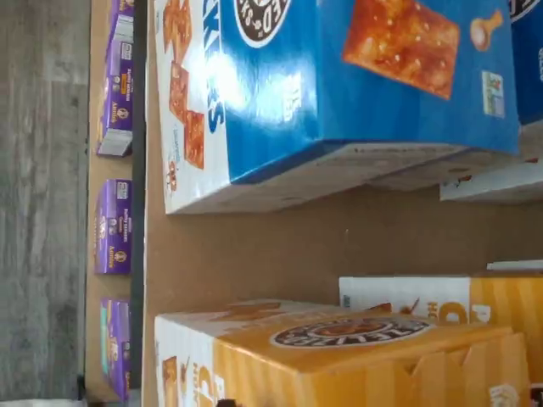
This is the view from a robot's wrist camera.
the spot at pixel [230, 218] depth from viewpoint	0.35m
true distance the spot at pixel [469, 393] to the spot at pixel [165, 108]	0.24m
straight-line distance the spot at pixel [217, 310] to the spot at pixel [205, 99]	0.12m
